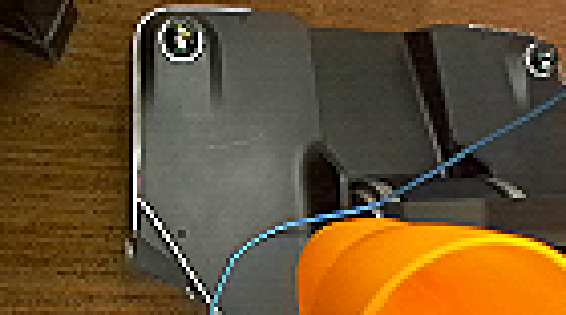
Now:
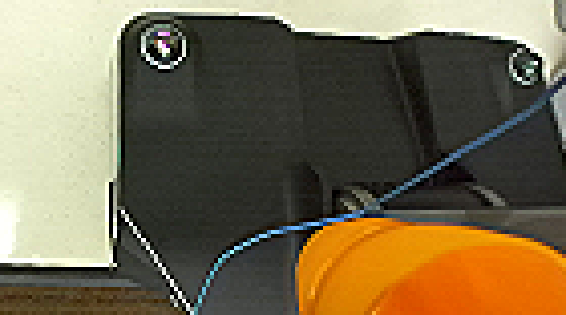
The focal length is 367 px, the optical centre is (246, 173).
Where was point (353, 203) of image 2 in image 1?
[371, 195]
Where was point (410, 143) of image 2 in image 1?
[425, 136]
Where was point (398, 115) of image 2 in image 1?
[413, 108]
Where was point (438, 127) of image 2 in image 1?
[454, 120]
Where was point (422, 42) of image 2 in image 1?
[437, 35]
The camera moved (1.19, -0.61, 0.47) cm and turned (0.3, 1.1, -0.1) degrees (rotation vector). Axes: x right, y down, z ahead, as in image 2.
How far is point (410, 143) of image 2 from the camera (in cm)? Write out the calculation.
In image 1: (425, 136)
Lens distortion: small
Without the rotation = (425, 136) rotated by (-0.3, -1.1, 0.1) degrees = (416, 139)
Shift in x = 416 - 410 = 6 px, too small to triangulate
Estimated depth ≈ 54.1 cm
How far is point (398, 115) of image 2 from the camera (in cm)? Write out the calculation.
In image 1: (413, 108)
Lens distortion: small
Without the rotation = (413, 108) rotated by (-0.3, -1.1, 0.1) degrees = (405, 111)
Shift in x = 405 - 398 = 7 px, too small to triangulate
Estimated depth ≈ 54.9 cm
